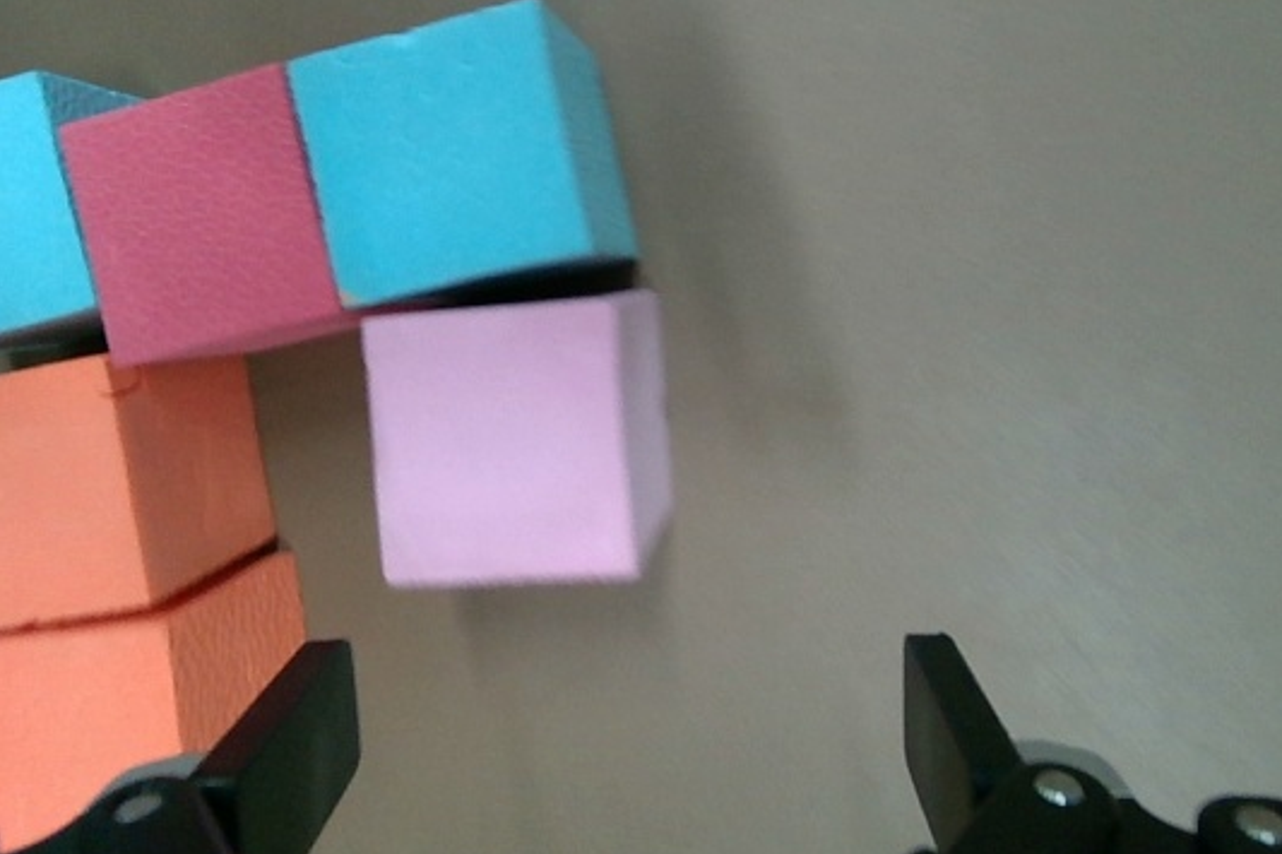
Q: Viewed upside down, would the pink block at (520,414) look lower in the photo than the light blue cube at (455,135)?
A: No
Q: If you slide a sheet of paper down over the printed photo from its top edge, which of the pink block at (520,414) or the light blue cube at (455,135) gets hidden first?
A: The light blue cube
